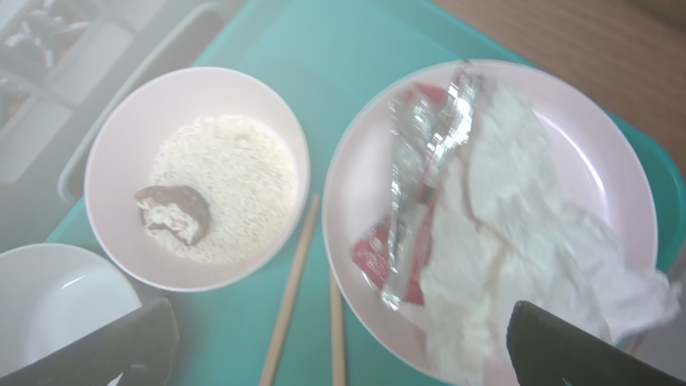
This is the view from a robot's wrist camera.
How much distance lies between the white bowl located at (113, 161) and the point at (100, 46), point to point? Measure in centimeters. 6.1 centimetres
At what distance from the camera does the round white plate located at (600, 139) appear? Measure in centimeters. 20.5 centimetres
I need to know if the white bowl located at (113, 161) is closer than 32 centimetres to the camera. yes
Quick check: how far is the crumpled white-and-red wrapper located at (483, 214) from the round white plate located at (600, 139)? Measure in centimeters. 8.3 centimetres
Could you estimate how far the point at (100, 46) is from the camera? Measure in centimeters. 18.5 centimetres
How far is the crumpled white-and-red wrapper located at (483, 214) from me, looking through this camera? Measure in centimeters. 20.4 centimetres
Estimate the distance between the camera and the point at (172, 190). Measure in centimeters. 20.1 centimetres
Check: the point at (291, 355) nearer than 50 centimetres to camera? yes
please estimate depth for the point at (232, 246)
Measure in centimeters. 19.9 centimetres
